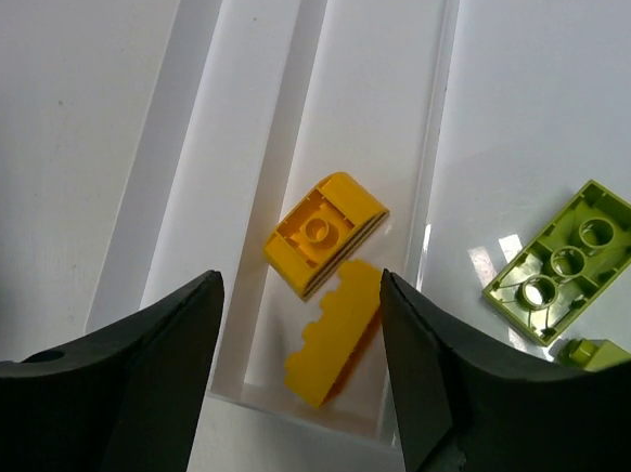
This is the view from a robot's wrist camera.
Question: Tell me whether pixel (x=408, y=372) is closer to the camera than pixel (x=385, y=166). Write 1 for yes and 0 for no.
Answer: 1

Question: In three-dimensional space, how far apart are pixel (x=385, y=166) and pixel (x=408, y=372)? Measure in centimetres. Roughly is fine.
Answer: 14

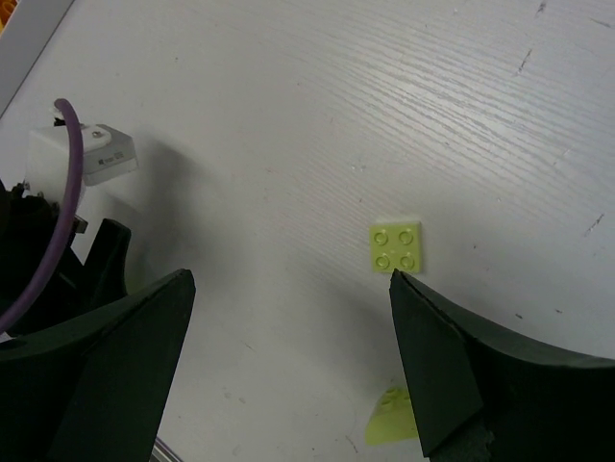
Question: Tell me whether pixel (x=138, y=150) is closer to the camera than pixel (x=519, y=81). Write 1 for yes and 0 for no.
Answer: 0

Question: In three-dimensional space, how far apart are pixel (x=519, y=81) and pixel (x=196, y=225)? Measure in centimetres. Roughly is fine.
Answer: 26

